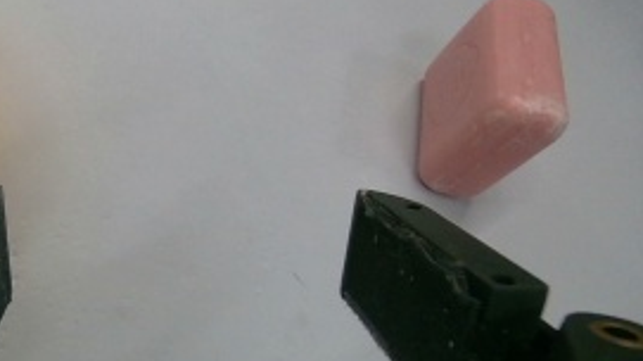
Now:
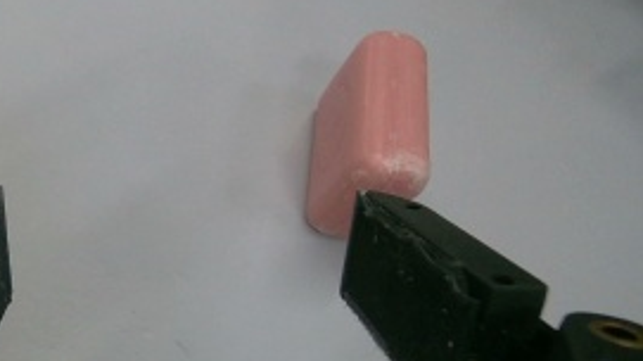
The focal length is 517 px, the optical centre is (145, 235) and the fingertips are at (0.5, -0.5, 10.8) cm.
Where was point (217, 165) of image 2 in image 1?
[326, 118]
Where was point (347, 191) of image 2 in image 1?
[478, 134]
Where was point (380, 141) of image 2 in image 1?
[518, 85]
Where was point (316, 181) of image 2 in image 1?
[430, 138]
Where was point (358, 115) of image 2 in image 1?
[489, 64]
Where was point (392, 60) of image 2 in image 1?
[523, 17]
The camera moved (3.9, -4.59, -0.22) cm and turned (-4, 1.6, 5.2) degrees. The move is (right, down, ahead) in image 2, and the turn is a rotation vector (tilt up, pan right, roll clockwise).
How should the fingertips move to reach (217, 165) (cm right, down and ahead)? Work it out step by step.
Same point in image 1: (326, 118)
Lens distortion: small
With the camera's turn undone = (326, 118) rotated by (4, -1.6, -5.2) degrees = (300, 65)
Disparity in y = 65 - 165 = -100 px
Pixels from centre = 65 - 235 = -170 px
Depth = (focal length · move down - pixels from centre · move ahead) / disparity = (517 · (-4.59) - (-170) · (-0.22)) / (-100) = (-2373.03 - 37.4) / (-100) = -2410.43 / (-100) = 24.1 cm
Right of the camera = (x - centre x) · depth / focal length = (217 - 145) · 24.1 / 517 = 3.4 cm
Down from the camera = (y - centre y) · depth / focal length = (165 - 235) · 24.1 / 517 = -3.3 cm
Offset = (right, down, depth) - fingertips = (3.4, -3.3, 24.1) - (0.5, -0.5, 10.8) = (2.9, -2.8, 13.3) cm
Is that point where the fingertips would close? no
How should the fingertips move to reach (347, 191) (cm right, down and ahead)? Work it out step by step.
Same point in image 1: (478, 134)
Lens distortion: small
With the camera's turn undone = (478, 134) rotated by (4, -1.6, -5.2) degrees = (452, 69)
Disparity in y = 69 - 191 = -122 px
Pixels from centre = 69 - 235 = -166 px
Depth = (focal length · move down - pixels from centre · move ahead) / disparity = (517 · (-4.59) - (-166) · (-0.22)) / (-122) = (-2373.03 - 36.52) / (-122) = -2409.55 / (-122) = 19.8 cm
Right of the camera = (x - centre x) · depth / focal length = (347 - 145) · 19.8 / 517 = 7.7 cm
Down from the camera = (y - centre y) · depth / focal length = (191 - 235) · 19.8 / 517 = -1.7 cm
Offset = (right, down, depth) - fingertips = (7.7, -1.7, 19.8) - (0.5, -0.5, 10.8) = (7.2, -1.2, 9.0) cm
Is that point where the fingertips would close? no
